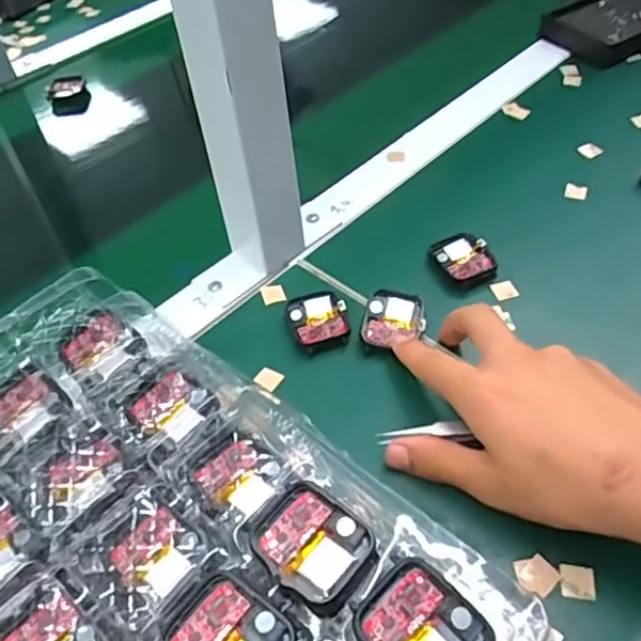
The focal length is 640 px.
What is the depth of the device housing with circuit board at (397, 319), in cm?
41.1
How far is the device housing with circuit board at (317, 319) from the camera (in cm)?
42.1
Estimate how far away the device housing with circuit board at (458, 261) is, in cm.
45.0
